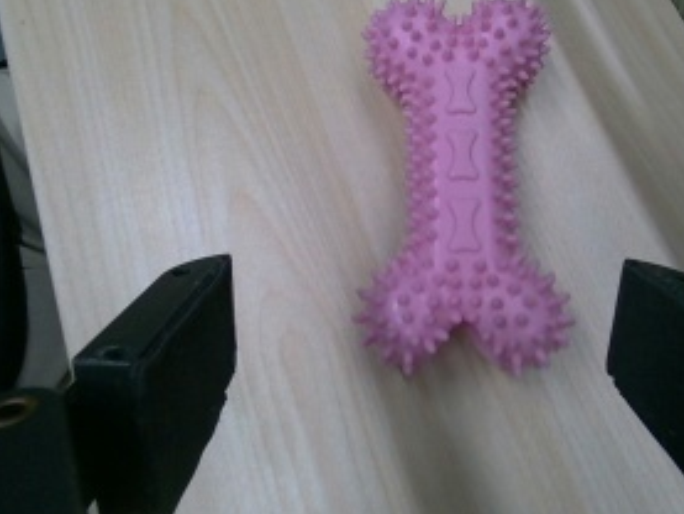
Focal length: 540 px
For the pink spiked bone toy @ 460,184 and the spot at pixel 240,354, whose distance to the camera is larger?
The spot at pixel 240,354.
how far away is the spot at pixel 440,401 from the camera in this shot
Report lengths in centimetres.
The spot at pixel 440,401 sits about 16.1 centimetres away.
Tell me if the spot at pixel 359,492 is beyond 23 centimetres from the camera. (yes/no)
No
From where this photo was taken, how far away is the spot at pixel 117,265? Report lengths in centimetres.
Approximately 18.7 centimetres.
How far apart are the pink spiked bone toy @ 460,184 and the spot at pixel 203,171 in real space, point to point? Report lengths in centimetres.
About 9.3 centimetres apart.
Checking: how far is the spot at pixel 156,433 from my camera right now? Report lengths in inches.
Roughly 2.7 inches from the viewpoint.
